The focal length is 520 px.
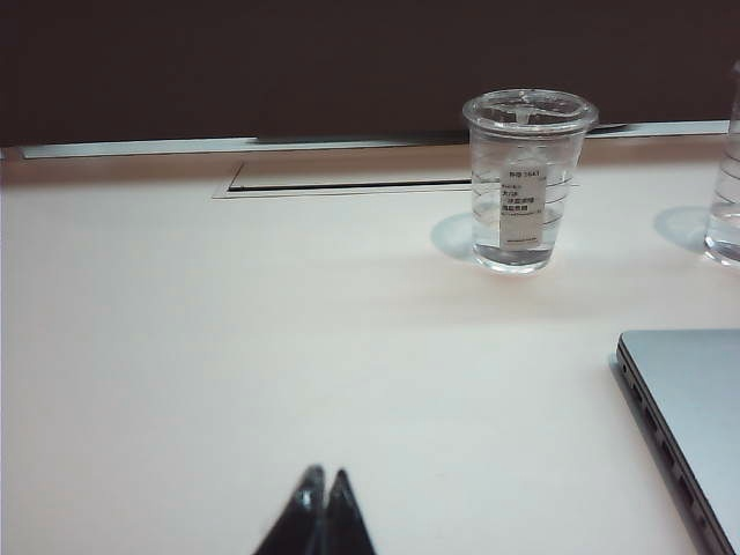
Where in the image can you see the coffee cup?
[727,186]

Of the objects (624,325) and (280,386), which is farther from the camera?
(624,325)

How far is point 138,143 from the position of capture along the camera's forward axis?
73.3 cm

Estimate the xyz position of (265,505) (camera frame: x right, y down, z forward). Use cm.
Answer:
(-5.6, 11.2, 26.0)

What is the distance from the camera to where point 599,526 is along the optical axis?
0.800 ft

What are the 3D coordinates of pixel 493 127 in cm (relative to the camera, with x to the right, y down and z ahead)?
(8.1, -10.8, 37.4)

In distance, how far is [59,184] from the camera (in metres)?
0.65

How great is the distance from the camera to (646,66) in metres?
0.66

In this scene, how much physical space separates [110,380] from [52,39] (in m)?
0.52

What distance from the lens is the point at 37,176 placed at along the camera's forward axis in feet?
2.24

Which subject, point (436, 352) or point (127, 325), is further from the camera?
point (127, 325)

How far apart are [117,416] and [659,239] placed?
0.45 m

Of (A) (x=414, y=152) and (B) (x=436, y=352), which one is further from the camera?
(A) (x=414, y=152)

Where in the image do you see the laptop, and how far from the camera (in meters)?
[694,405], 0.276 meters

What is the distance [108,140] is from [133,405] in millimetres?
532

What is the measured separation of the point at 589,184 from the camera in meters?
0.59

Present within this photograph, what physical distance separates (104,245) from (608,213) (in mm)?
494

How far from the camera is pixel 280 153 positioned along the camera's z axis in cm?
72.9

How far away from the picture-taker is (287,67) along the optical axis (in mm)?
663
